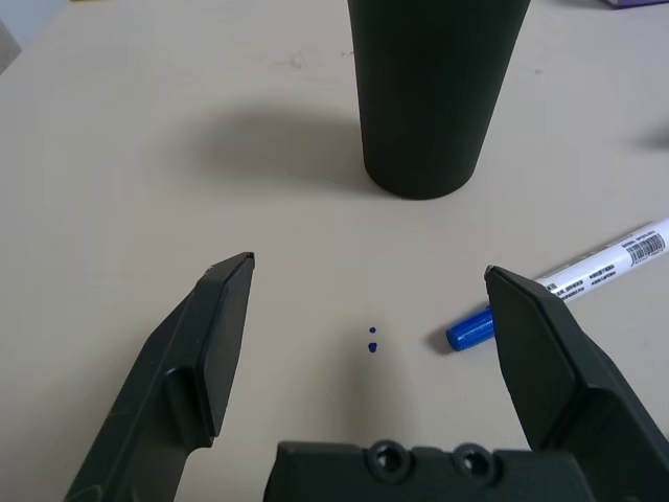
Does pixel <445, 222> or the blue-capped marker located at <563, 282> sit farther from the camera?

It's pixel <445, 222>.

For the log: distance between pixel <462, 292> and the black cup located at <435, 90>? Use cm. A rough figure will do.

Straight line: 9cm.

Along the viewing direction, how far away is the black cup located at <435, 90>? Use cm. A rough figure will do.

Around 18cm.

